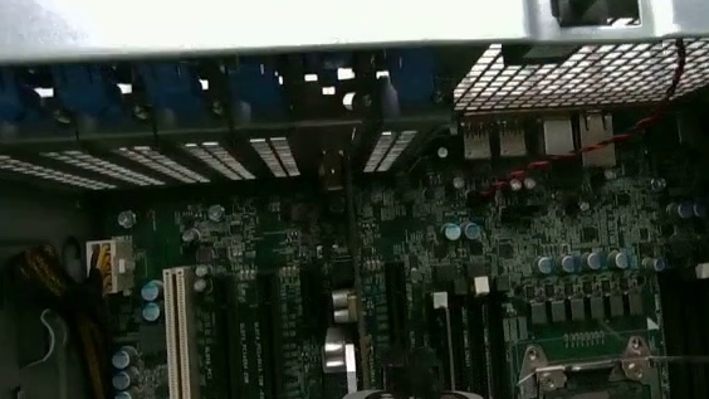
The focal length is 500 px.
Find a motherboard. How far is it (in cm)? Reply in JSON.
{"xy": [419, 280], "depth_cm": 24.6}
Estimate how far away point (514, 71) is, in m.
0.17
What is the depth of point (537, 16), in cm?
10.3
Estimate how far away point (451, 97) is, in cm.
14.3
